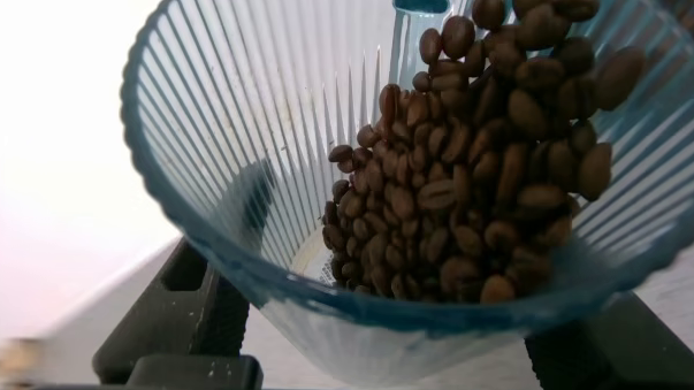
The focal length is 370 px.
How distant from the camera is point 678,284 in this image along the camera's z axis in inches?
7.77

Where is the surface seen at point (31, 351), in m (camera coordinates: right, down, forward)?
(-0.722, 0.359, 0.837)

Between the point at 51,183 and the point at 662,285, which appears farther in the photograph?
the point at 51,183

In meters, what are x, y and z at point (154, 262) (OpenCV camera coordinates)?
(-0.302, 0.107, 0.580)

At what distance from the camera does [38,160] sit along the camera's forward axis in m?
0.370

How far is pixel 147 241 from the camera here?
55.0 cm

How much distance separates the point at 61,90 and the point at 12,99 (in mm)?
42

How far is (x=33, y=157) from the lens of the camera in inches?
14.40

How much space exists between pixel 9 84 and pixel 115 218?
219mm

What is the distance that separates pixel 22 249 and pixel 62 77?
34.7 centimetres

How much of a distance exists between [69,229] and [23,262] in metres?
0.140

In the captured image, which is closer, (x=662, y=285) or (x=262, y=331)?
(x=662, y=285)

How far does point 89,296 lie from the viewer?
0.695 meters

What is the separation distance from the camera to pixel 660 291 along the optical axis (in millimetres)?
201

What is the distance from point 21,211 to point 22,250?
0.117 metres

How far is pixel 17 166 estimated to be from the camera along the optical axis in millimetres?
372

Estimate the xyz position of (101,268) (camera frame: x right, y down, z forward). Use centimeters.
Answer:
(-40.5, 12.2, 60.6)

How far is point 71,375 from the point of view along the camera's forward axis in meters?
0.679

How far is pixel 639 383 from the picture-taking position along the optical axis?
0.214ft

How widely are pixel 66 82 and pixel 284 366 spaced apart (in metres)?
0.319
